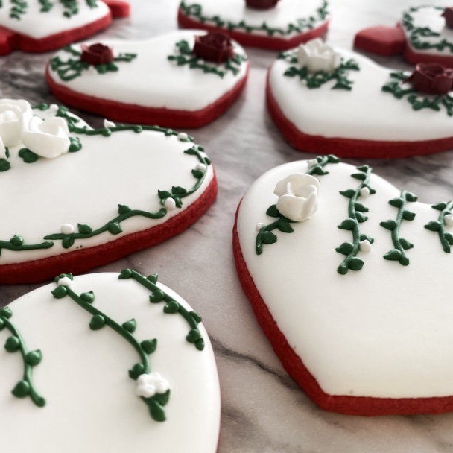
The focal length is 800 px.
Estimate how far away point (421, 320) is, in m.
0.215
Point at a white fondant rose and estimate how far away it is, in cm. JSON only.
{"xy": [1, 119], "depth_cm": 25.2}
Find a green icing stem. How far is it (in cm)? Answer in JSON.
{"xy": [24, 353], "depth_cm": 20.5}
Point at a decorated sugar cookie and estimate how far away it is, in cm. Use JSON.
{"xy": [365, 104], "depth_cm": 29.0}
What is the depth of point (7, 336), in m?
0.209
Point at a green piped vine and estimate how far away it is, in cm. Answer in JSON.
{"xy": [124, 332], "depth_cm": 20.8}
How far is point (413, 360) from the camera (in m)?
0.209
